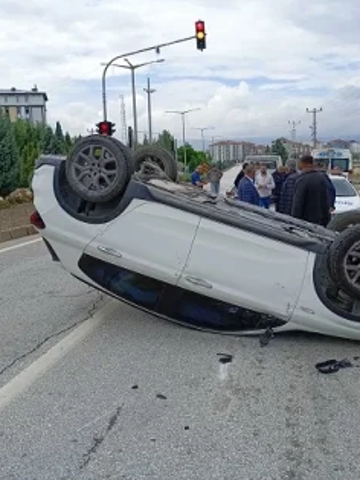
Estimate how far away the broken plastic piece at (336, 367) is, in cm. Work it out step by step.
Edge pixels: (316, 369), (351, 362)
Physical size ≈ 28.5 cm
Apparent size = √((351 - 316)² + (369 - 362)²) = 36 px
Focal length ≈ 560 px
Distance = focal length · physical size / apparent size = 560 · 28.5 / 36 = 443.3 cm
